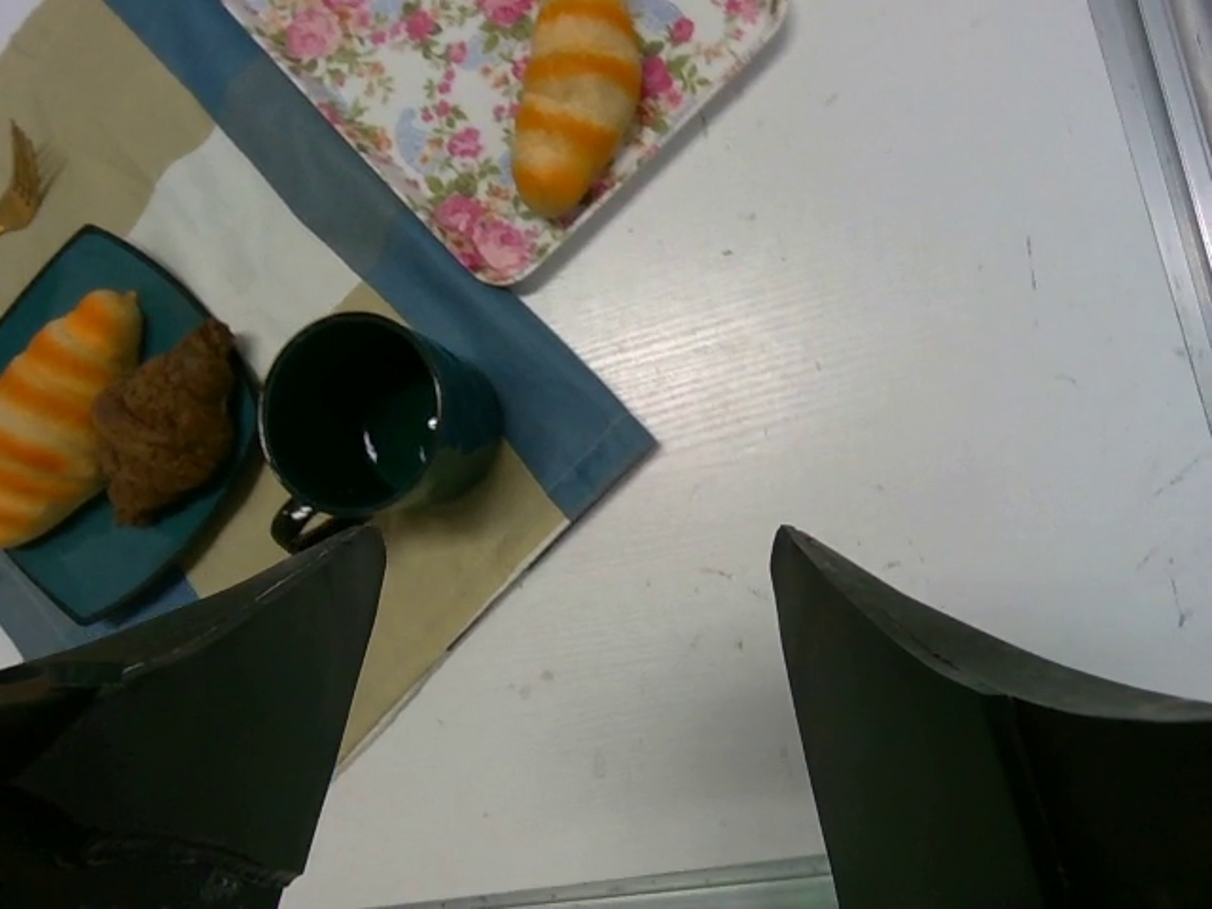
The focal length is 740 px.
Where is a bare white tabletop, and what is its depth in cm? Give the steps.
Pixel: (909, 379)
Edge pixels: (684, 146), (771, 858)
Size in pixels = sqrt((771 - 684)**2 + (858 - 146)**2) = 717 px
Real size ~ 36.3 cm
Depth = focal length * real size / size in pixels = 740 * 36.3 / 717 = 37.5 cm
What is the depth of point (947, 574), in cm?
35.2
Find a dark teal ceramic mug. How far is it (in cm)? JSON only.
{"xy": [370, 427], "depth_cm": 39.8}
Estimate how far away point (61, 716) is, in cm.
6.1
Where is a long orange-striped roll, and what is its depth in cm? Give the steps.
Pixel: (572, 86)
Edge pixels: (519, 97), (635, 118)
Size in pixels = sqrt((635 - 519)**2 + (118 - 97)**2) = 118 px
Real size ~ 5.8 cm
Depth = focal length * real size / size in pixels = 740 * 5.8 / 118 = 36.4 cm
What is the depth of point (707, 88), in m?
0.38
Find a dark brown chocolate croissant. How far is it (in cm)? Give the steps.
Pixel: (173, 419)
Edge pixels: (103, 472), (236, 383)
Size in pixels = sqrt((236 - 103)**2 + (472 - 383)**2) = 160 px
Real size ~ 8.6 cm
Depth = focal length * real size / size in pixels = 740 * 8.6 / 160 = 39.8 cm
